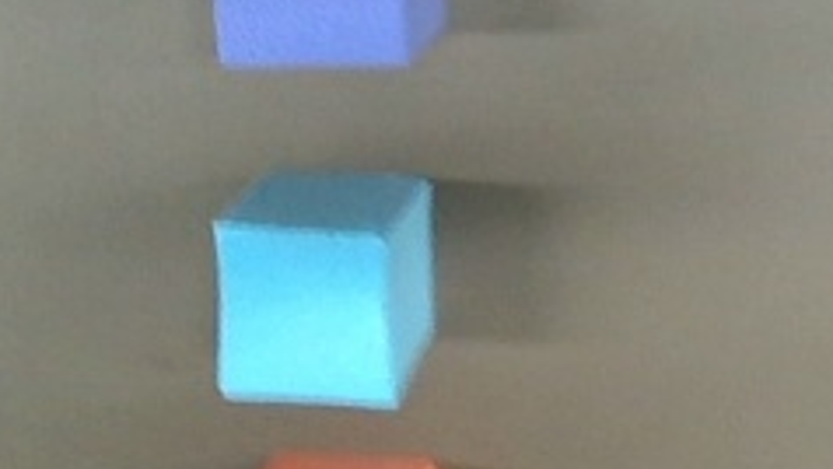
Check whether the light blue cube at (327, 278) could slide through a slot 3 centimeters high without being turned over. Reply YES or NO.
NO
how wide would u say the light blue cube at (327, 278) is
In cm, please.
Best guess: 7.3 centimeters.
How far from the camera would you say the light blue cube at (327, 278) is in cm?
Somewhere near 43.0 centimeters.
